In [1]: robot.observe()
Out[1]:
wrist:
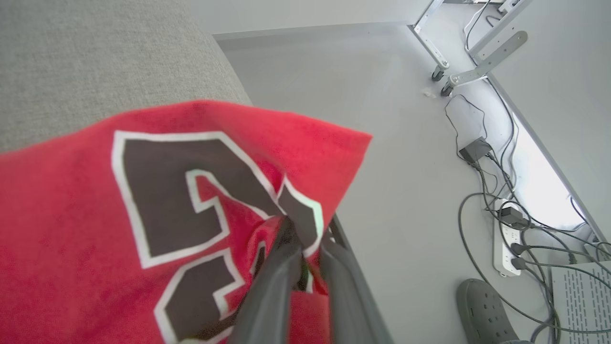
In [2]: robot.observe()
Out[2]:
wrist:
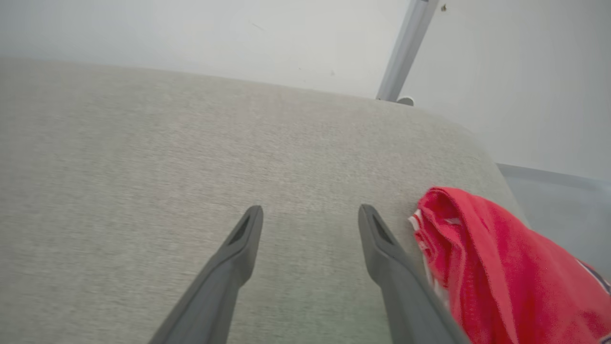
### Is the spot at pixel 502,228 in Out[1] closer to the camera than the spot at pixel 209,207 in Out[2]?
No

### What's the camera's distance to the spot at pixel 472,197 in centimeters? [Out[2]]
Approx. 15.2cm

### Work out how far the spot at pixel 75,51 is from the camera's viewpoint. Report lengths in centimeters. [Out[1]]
Approx. 19.3cm

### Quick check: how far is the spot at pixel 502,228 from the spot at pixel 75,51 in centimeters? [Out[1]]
Approx. 79.1cm

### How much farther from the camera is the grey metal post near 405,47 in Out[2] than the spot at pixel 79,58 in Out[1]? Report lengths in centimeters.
26.1cm

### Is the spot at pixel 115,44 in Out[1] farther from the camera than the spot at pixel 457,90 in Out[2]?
No

